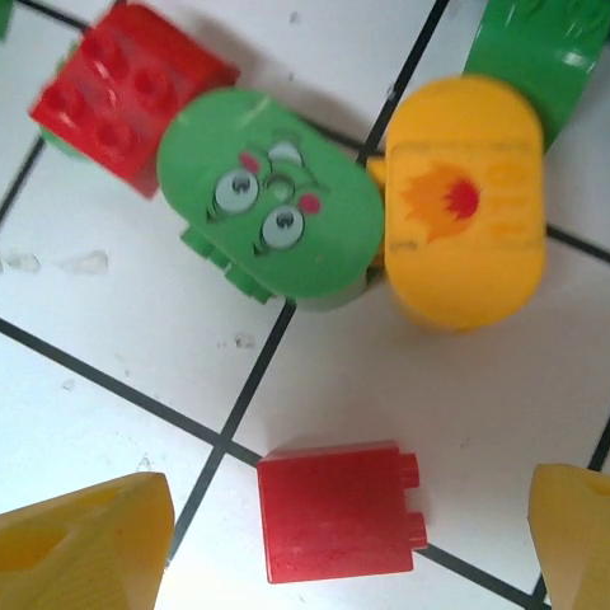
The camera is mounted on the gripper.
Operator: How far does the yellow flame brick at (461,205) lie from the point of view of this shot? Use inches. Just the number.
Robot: 4.8
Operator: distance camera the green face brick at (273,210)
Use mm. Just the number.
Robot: 124
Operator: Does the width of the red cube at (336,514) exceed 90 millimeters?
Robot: no
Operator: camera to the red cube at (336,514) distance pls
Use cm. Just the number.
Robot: 13.1
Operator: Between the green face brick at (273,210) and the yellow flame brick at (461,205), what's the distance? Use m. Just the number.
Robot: 0.046
